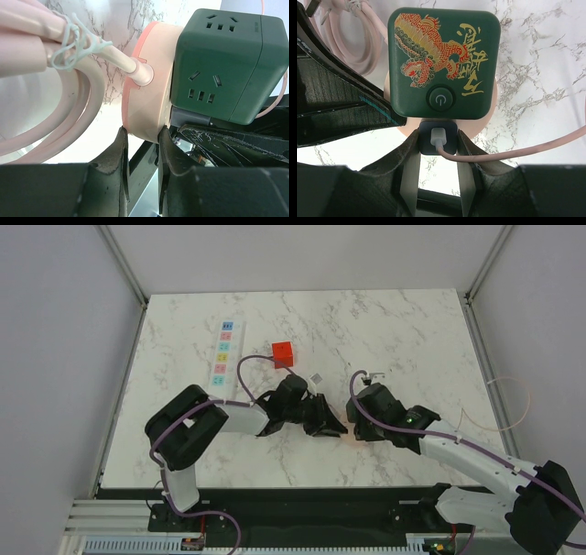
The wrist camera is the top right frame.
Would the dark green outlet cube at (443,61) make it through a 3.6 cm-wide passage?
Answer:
No.
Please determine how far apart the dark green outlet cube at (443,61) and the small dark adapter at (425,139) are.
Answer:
6.0 cm
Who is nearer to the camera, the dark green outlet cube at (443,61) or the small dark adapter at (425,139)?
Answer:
The dark green outlet cube is closest.
